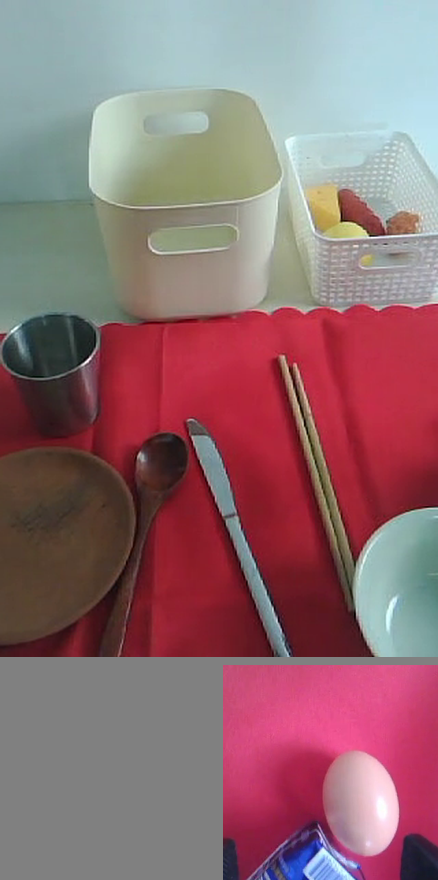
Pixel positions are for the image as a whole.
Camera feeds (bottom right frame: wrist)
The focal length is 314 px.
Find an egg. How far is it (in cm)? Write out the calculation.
Position in the image: (361, 802)
Edge pixels: (352, 751), (369, 856)
Apparent size = √((369 − 352)² + (856 − 751)²) = 106 px
Actual size ≈ 5.8 cm
Distance from the camera = focal length × actual size / apparent size = 314 × 5.8 / 106 = 17.2 cm
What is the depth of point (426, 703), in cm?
19.6
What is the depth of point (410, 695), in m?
0.20
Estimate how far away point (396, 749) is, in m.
0.20
